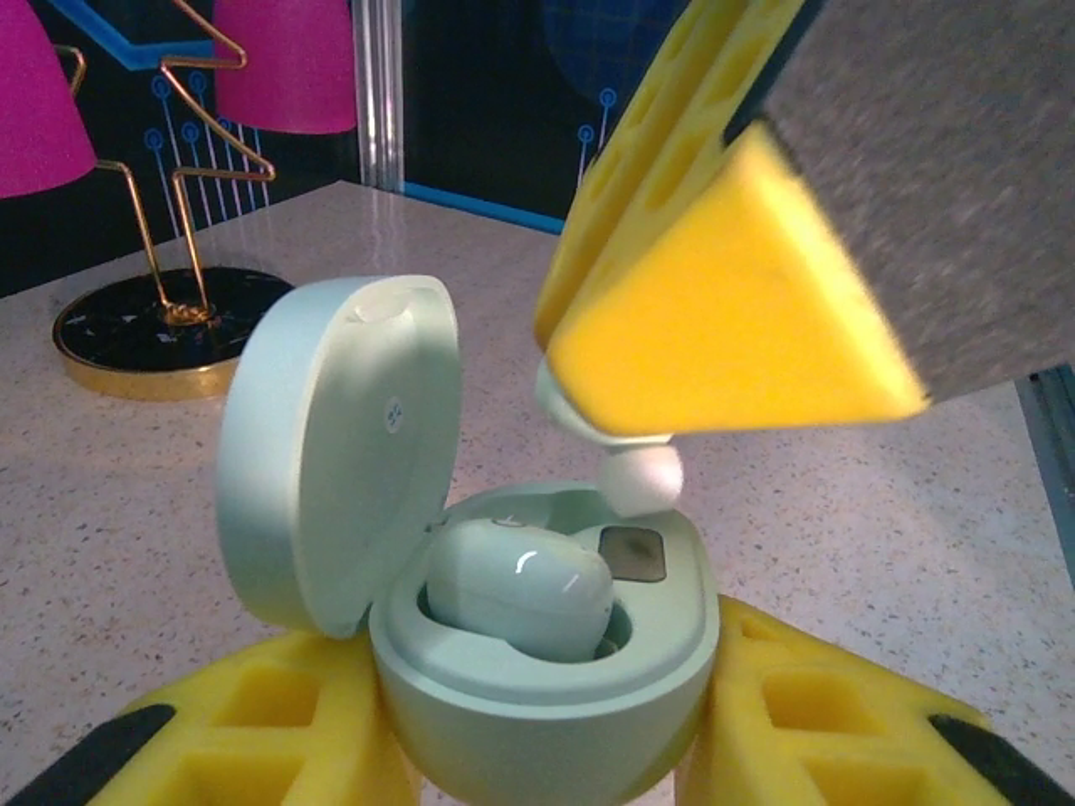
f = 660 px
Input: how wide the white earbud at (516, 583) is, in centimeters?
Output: Approximately 1.2 centimeters.
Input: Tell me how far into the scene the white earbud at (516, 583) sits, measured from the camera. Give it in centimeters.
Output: Approximately 6.6 centimeters.
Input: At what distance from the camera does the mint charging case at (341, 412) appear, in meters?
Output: Approximately 0.073 meters.
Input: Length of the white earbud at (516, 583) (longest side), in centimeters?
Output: Approximately 2.0 centimeters.
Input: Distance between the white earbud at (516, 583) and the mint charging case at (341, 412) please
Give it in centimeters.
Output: Approximately 2.7 centimeters.
